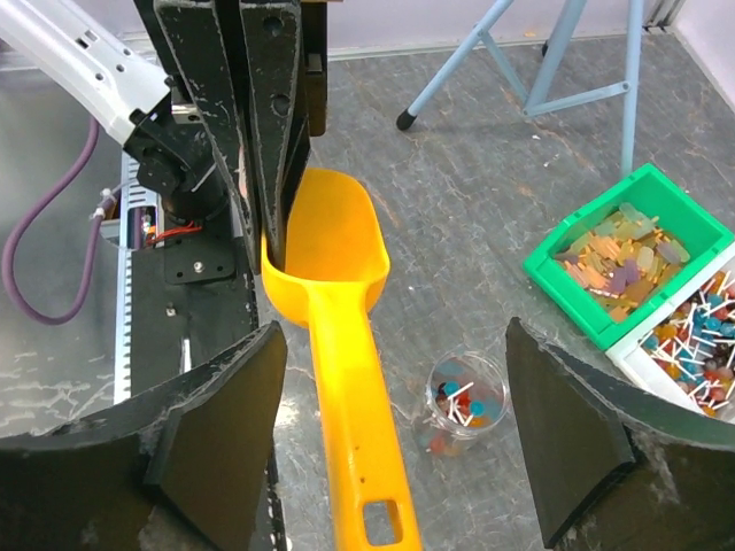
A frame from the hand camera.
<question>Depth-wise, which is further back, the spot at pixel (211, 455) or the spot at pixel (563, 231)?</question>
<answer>spot at pixel (563, 231)</answer>
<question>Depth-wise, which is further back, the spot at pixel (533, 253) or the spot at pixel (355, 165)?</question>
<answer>spot at pixel (355, 165)</answer>
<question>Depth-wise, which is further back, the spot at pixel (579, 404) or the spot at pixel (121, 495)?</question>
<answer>spot at pixel (579, 404)</answer>
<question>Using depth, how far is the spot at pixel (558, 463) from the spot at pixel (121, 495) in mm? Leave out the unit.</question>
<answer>77</answer>
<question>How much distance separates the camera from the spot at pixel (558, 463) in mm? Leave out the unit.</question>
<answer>97</answer>
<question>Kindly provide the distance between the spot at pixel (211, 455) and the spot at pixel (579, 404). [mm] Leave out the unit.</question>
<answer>67</answer>
